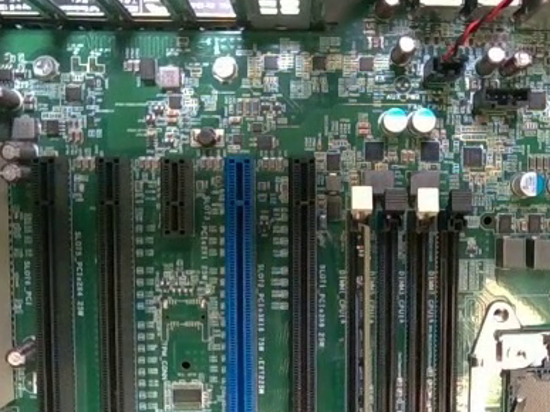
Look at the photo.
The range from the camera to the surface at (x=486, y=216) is 19 centimetres.
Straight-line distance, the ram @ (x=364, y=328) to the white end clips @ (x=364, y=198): 5 centimetres.
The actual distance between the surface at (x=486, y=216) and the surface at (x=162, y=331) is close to 12 centimetres.
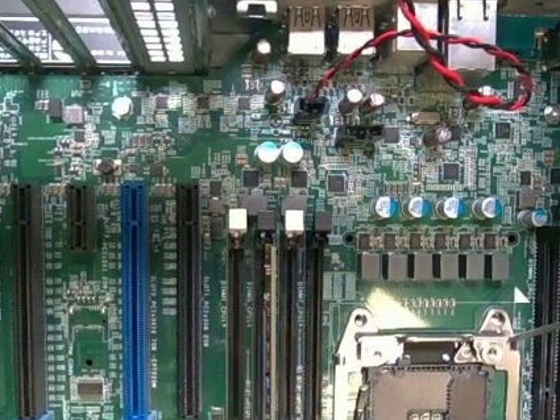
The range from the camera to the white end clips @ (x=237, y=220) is 19 centimetres.
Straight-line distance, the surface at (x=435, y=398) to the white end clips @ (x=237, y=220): 11 centimetres.
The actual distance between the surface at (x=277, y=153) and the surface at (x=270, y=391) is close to 9 centimetres.
